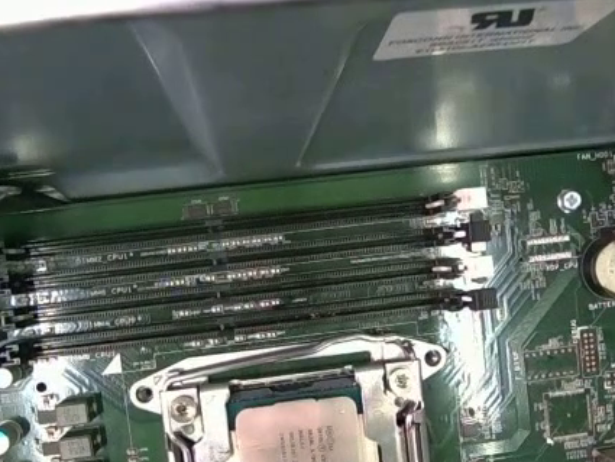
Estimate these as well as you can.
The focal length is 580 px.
- What's the z-distance of the green motherboard located at (588, 406) from the camera?
- It's roughly 0.194 m from the lens.
- distance camera the spot at pixel (376, 80)
- 0.096 m.
- How far is the spot at pixel (245, 328) from where the picture was taken?
- Its depth is about 0.182 m.
- Roughly how far is the green motherboard located at (588, 406) from the spot at pixel (465, 310) in the actual scene?
- My estimate is 0.055 m.
- Let me know the depth of the spot at pixel (366, 181).
- Estimated at 0.188 m.
